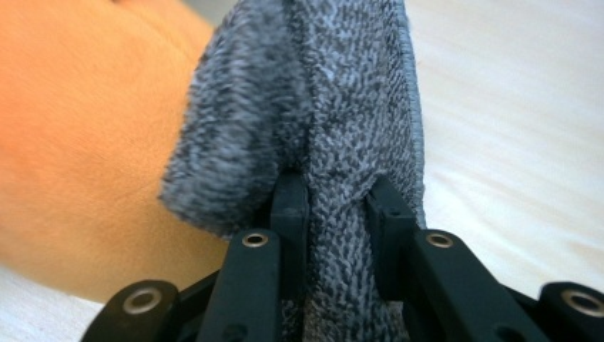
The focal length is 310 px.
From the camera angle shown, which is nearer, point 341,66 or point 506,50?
point 341,66

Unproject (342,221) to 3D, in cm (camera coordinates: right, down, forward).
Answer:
(1.1, 1.4, 8.4)

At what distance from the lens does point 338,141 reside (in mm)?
89

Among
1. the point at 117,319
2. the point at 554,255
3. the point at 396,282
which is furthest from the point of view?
the point at 554,255

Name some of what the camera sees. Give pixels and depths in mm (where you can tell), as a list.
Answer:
- orange plush toy (77, 143)
- grey cloth (335, 128): 90 mm

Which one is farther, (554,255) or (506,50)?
(506,50)

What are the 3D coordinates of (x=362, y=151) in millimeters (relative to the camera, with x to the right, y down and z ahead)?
(18, -5, 90)

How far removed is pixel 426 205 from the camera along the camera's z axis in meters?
0.189

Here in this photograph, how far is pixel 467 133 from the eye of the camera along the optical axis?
0.217 m

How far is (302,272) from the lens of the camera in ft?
0.250

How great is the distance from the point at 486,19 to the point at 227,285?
1.069ft

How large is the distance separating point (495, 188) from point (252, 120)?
0.592 feet

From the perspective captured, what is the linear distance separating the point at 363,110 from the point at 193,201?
5.6cm

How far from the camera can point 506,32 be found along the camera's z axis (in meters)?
0.272

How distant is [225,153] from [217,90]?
1.8cm

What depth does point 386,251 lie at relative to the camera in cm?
7.6

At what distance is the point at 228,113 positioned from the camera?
0.086 metres

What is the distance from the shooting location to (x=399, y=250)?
2.97 inches
